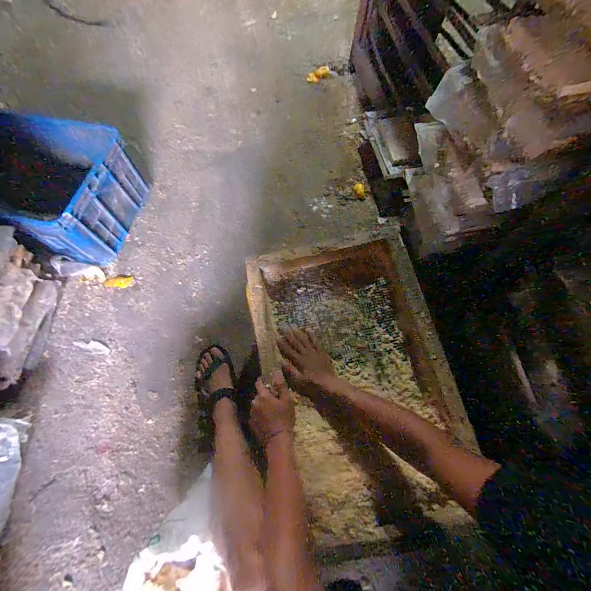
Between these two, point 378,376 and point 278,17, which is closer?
point 378,376

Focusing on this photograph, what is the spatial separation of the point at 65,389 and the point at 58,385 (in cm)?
2.5

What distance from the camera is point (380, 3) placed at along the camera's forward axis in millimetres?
1013

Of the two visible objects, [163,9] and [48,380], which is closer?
[48,380]

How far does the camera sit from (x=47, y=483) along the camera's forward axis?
73.6 cm

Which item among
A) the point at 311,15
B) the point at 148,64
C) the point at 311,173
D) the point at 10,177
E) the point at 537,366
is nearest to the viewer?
the point at 537,366

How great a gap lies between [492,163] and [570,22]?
0.225 m

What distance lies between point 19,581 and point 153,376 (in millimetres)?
522

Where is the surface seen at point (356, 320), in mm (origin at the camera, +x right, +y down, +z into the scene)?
(152, 63, 697)

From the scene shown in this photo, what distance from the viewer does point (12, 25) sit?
1.685m

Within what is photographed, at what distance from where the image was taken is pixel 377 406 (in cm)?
61.8

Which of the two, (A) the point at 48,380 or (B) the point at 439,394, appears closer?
(B) the point at 439,394

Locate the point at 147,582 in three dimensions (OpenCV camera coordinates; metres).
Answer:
(-0.267, 0.518, 0.501)

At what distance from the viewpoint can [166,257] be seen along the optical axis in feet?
3.346

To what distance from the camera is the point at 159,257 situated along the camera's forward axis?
3.340 ft

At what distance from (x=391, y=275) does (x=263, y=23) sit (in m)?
1.863

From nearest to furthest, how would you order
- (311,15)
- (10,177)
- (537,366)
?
(537,366) → (10,177) → (311,15)

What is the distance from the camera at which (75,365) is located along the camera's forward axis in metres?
0.862

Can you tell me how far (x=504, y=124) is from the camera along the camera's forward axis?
22.44 inches

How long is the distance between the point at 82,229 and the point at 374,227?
3.243 feet

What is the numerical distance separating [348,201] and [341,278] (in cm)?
50.4

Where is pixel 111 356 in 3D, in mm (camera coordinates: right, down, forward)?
(-582, 192, 880)

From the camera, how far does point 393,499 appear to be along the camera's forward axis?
515mm
